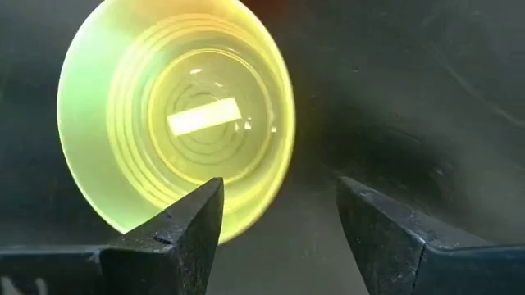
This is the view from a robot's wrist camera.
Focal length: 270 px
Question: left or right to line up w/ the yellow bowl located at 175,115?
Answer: The yellow bowl located at 175,115? left.

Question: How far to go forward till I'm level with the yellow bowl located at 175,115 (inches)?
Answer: Approx. 2.5 inches.

